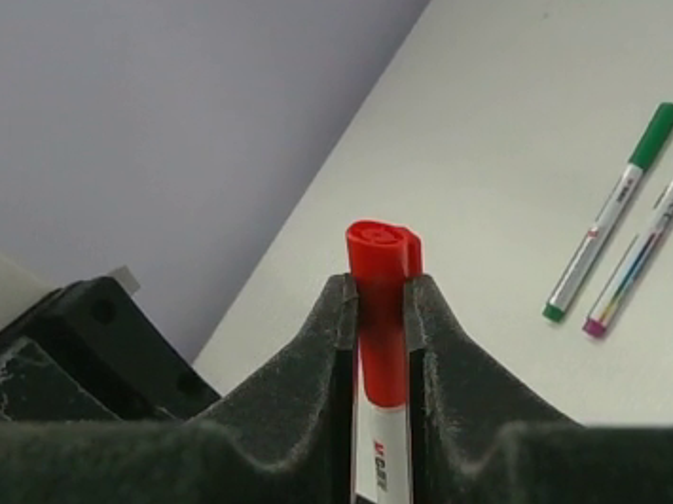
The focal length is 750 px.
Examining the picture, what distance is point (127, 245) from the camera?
31.05 inches

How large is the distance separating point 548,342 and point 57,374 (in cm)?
28.3

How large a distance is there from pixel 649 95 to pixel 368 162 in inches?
12.59

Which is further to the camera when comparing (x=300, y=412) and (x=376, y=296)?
(x=376, y=296)

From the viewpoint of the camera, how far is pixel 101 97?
2.426 ft

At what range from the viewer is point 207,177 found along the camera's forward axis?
0.80 metres

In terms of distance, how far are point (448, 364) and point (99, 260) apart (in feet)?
2.41

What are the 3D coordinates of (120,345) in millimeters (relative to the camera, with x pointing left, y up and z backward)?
(61, -26, -217)

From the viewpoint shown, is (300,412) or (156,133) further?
(156,133)

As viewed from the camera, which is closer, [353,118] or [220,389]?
[220,389]

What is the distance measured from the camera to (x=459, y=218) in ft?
1.78

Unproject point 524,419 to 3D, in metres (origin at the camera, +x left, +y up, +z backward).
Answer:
(-0.020, -0.018, -0.078)

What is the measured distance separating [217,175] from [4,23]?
0.805 feet

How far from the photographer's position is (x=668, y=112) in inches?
16.06

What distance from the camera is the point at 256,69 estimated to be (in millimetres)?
783

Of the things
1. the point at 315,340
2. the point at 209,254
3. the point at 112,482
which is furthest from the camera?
the point at 209,254

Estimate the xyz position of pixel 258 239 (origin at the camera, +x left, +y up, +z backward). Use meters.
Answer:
(0.085, 0.014, -0.835)

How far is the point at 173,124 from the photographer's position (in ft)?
2.53

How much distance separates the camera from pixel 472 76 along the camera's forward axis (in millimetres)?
632

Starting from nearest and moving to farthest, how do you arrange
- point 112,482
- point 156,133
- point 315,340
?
point 112,482 → point 315,340 → point 156,133

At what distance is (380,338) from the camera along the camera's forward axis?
141 mm

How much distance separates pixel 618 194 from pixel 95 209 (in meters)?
0.54

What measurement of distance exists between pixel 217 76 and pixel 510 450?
773mm
